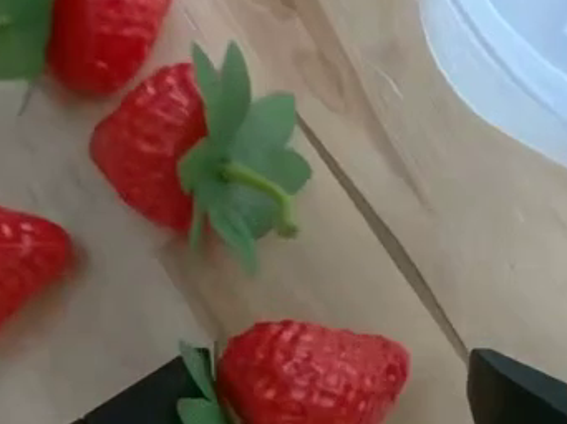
What's the straight-line gap from fingertip to the red strawberry at 312,380?
Approximately 0.025 m

